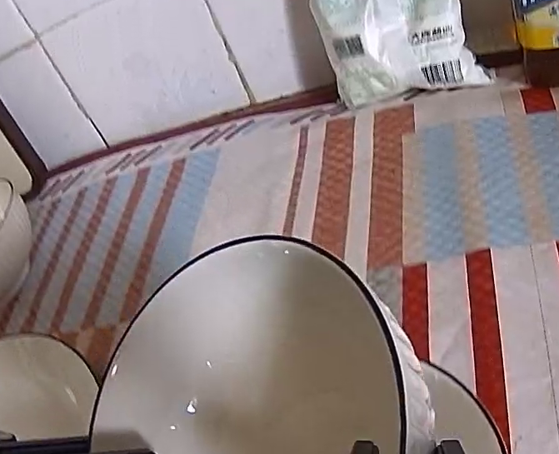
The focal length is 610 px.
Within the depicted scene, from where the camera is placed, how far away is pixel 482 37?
42.4 cm

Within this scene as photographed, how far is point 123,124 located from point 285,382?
420 mm

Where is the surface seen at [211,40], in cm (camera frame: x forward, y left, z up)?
(47.5, 5.8, 14.7)

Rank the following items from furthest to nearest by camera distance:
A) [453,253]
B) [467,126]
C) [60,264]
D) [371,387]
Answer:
[60,264] → [467,126] → [453,253] → [371,387]

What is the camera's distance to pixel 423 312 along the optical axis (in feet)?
0.971

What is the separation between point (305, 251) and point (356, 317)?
0.021 metres

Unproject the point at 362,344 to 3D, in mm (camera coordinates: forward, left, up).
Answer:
(158, -22, -31)

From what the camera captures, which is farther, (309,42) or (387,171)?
(309,42)

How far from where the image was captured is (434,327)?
28.7 cm

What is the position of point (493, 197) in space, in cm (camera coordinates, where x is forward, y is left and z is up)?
(32.5, -11.6, 1.8)

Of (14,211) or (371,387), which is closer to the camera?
(371,387)

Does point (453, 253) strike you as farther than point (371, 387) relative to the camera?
Yes

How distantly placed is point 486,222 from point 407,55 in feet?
0.456

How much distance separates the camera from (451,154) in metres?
0.364

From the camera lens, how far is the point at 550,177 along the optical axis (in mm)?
324

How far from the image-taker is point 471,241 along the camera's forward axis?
312 mm

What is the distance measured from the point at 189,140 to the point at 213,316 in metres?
0.338

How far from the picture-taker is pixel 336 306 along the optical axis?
0.161 metres

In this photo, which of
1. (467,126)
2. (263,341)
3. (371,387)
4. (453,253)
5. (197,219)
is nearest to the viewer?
(371,387)

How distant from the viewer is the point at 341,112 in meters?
0.447

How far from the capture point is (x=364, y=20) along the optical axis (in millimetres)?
394

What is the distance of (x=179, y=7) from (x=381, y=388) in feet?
1.260

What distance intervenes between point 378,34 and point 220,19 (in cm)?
13.3
